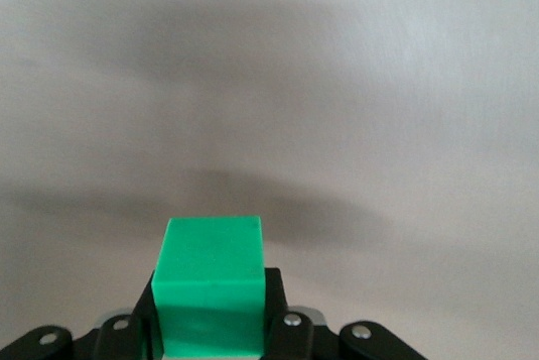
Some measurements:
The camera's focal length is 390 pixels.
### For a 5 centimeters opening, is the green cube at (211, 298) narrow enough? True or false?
true

